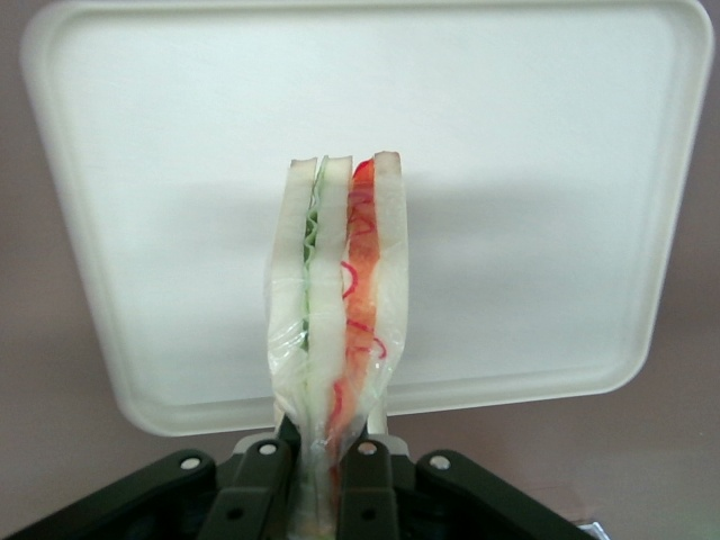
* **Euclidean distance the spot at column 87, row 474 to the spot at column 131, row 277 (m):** 0.17
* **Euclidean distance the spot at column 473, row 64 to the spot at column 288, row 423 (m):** 0.22
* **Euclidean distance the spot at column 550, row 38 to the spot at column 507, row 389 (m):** 0.24
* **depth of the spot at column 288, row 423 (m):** 0.13
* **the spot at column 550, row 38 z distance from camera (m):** 0.25
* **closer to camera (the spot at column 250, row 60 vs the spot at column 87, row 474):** spot at column 250, row 60
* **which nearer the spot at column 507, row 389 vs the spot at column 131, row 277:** spot at column 131, row 277
